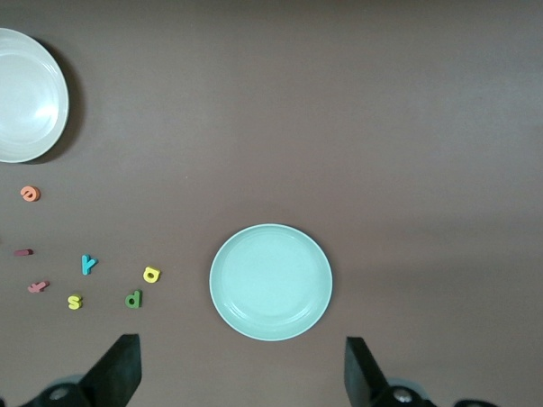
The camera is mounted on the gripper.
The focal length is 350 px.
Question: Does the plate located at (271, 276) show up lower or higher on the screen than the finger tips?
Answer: higher

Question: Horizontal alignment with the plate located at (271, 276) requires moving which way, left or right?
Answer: right

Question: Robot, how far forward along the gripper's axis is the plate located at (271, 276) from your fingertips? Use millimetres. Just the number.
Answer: 412

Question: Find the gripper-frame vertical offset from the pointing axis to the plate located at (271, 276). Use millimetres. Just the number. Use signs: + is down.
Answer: 87

